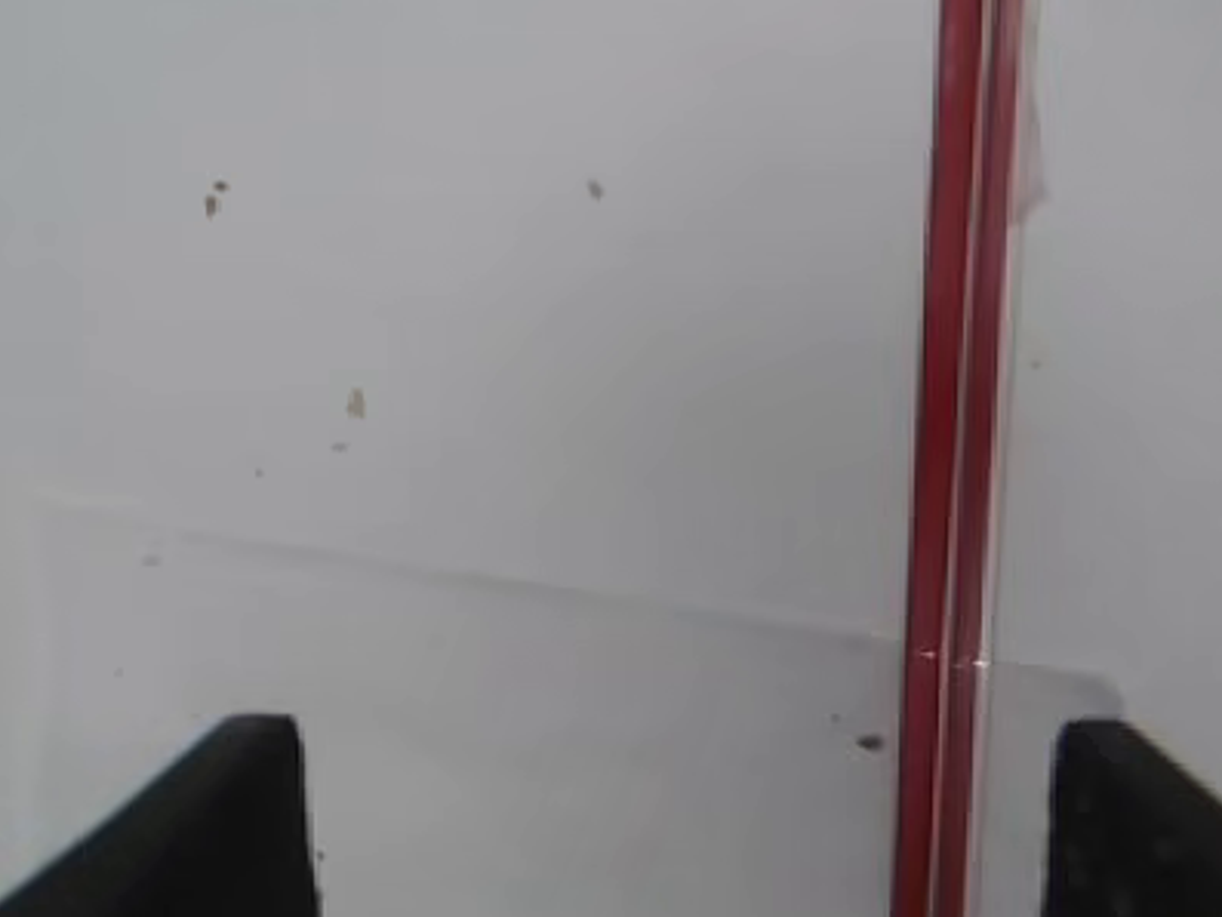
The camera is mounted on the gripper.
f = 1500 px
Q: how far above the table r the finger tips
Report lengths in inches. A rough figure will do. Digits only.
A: 4
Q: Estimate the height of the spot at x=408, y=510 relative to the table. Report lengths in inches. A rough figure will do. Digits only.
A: 0
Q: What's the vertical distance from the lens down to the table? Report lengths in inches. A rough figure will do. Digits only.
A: 8
